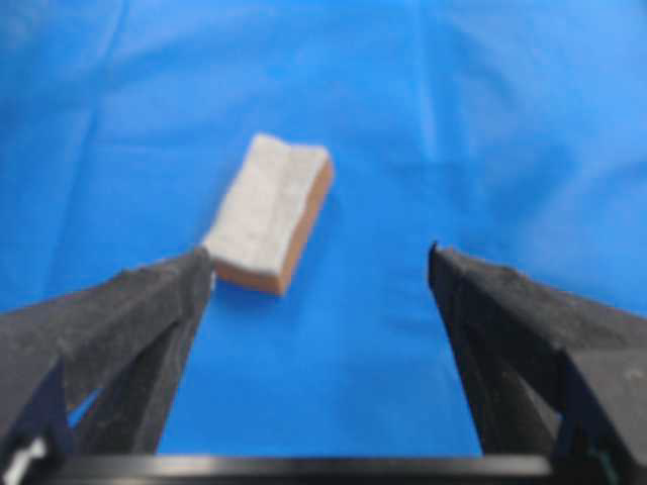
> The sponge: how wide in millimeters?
62
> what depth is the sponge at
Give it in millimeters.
417
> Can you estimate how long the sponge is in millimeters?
106
